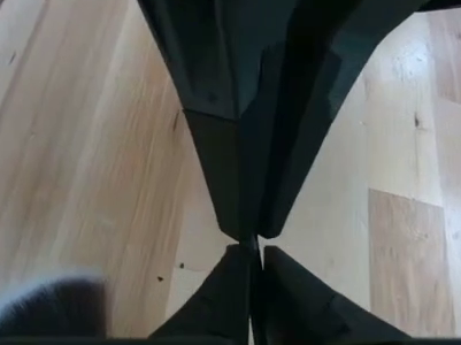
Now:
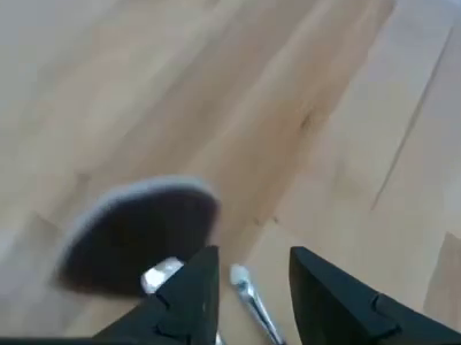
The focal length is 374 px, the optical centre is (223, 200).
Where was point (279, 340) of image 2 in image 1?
out of view
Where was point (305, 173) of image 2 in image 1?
[193, 187]
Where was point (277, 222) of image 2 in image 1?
[183, 267]
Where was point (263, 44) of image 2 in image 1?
[84, 38]
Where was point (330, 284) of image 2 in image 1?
on the gripper
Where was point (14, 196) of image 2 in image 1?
out of view
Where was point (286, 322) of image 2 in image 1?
out of view
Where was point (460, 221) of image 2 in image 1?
[375, 167]
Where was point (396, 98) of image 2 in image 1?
hidden
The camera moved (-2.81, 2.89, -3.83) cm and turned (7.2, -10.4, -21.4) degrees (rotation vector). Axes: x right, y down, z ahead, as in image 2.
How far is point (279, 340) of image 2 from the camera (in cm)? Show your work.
Same point in image 1: out of view, so can't triangulate
Estimated depth ≈ 16.0 cm
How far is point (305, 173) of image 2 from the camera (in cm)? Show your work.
Same point in image 1: (193, 187)
Lens distortion: small
With the camera's turn undone = (193, 187) rotated by (-7.2, 10.4, 21.4) degrees = (258, 236)
Shift in y = 236 − 173 = 63 px
Pixels from centre = 236 − 200 = 36 px
Depth = (focal length × move down − pixels from centre × move ahead) ÷ shift = (374 × 2.89 − 36 × (-3.83)) ÷ 63 = (1080.86 − (-137.88)) ÷ 63 = 1218.74 ÷ 63 = 19.3 cm
